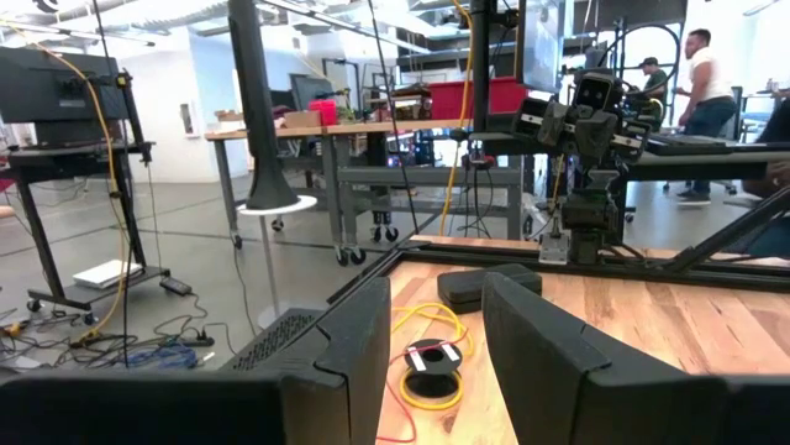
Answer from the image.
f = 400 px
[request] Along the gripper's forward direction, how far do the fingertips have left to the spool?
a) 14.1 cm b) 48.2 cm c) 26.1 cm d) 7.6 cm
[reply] c
